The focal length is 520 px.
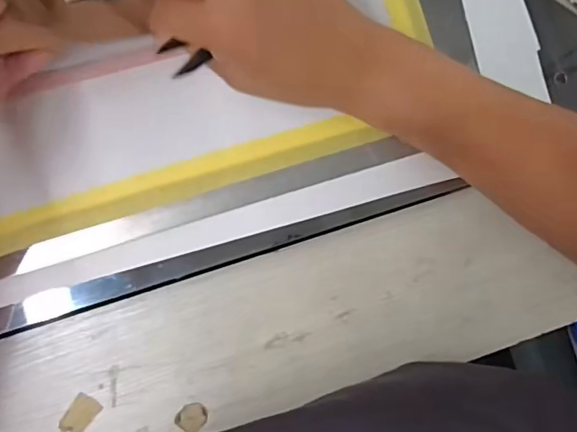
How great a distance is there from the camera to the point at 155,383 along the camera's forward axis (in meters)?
0.353

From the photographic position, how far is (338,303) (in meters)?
0.355

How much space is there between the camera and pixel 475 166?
297mm

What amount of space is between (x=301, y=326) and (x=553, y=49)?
26.5cm

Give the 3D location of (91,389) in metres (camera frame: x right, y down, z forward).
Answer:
(-0.124, 0.110, 0.351)

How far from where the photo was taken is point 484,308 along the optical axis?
0.355 meters

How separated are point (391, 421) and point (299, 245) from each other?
0.136 metres

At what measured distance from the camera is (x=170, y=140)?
1.183 feet

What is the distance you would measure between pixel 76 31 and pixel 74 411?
0.237m

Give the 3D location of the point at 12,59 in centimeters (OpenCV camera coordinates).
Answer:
(-16.2, -9.4, 32.0)

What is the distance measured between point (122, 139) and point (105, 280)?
93mm

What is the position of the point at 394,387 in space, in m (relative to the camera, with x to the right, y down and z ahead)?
(0.059, 0.092, 0.283)

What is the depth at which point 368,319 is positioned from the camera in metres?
0.354

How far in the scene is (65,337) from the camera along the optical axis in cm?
35.1

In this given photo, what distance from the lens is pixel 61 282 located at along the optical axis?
0.339 m

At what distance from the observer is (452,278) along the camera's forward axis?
35.5 centimetres

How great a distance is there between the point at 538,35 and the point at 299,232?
22.1 cm
